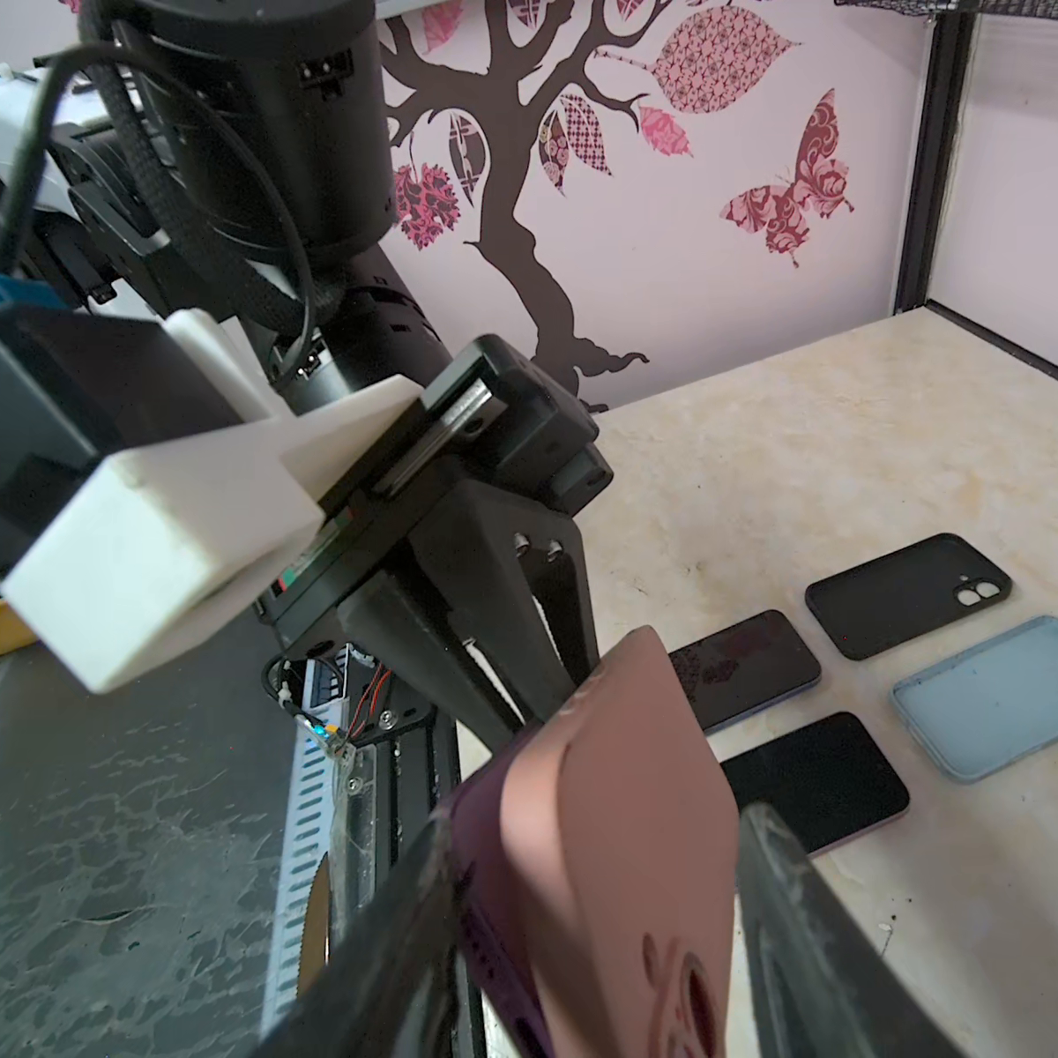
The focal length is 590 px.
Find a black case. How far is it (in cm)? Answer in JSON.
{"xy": [889, 600], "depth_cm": 48.6}
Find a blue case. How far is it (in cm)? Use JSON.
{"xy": [1036, 685], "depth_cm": 41.9}
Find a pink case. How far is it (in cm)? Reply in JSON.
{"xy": [618, 817], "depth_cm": 10.9}
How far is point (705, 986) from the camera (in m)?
0.115
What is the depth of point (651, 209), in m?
0.720
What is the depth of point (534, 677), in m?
0.146
